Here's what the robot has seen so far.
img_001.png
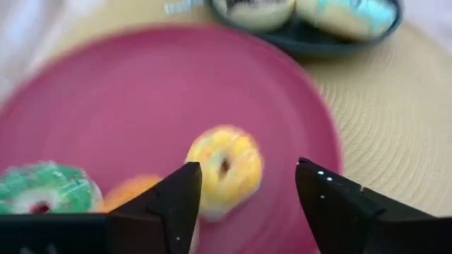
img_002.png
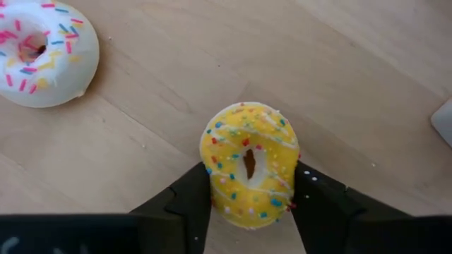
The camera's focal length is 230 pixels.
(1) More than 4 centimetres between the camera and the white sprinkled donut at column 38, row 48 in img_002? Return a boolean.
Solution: true
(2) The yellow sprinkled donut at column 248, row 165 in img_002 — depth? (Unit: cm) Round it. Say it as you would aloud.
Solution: nine centimetres
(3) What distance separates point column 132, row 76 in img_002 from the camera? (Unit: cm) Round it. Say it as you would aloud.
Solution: nine centimetres
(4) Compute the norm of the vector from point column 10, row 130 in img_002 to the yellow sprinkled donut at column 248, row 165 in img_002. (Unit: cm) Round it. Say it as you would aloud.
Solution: ten centimetres
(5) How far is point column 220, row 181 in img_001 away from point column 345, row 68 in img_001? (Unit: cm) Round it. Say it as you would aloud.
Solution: sixteen centimetres
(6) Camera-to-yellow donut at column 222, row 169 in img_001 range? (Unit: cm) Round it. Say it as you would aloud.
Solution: twelve centimetres
